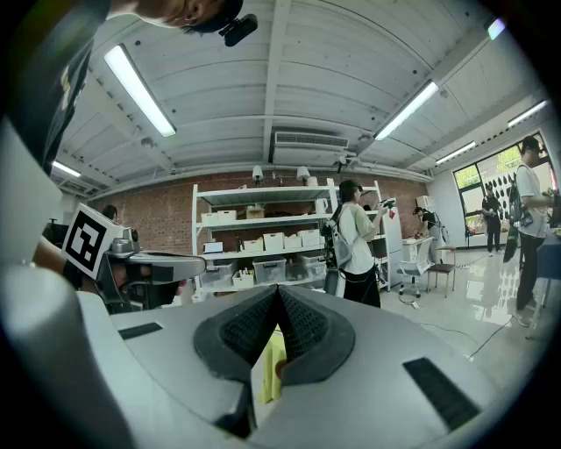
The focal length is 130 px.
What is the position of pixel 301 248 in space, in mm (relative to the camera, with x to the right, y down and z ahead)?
(285, 362, 1712)

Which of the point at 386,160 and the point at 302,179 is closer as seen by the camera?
the point at 302,179

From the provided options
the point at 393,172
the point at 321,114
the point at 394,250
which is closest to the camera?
the point at 321,114

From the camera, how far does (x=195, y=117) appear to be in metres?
1.40

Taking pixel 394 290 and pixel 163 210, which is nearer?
pixel 394 290

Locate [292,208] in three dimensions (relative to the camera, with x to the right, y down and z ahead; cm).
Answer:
(22.0, -24.1, 242.7)

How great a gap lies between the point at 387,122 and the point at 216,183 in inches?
117.03

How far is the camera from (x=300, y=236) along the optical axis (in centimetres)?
176.6

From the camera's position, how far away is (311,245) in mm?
1723

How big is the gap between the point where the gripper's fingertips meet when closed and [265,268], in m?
1.58

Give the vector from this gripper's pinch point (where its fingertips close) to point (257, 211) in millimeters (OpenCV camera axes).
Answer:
(-308, -183, 1671)

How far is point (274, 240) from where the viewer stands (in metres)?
1.69

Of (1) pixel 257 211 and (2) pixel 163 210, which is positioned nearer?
(1) pixel 257 211

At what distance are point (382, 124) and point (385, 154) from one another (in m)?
1.15

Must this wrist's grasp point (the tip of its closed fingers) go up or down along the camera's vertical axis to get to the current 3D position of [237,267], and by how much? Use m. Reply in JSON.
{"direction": "down", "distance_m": 0.702}

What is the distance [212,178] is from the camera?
93.52 inches

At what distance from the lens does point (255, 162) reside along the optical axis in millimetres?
2377

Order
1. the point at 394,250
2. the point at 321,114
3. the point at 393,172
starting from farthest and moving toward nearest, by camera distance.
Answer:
1. the point at 393,172
2. the point at 394,250
3. the point at 321,114

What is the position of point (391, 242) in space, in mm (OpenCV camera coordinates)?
(1992, 381, 1951)

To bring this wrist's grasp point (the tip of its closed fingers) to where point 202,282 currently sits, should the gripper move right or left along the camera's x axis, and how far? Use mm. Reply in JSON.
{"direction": "left", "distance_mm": 1005}

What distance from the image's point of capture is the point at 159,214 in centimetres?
213.3

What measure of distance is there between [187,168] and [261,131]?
1.63 meters

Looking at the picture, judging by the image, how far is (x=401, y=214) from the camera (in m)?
2.75

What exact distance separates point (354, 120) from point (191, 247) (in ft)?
11.68

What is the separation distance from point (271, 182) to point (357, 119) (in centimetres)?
185.6

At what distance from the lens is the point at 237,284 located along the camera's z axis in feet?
4.81

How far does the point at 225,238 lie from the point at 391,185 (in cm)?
415.6
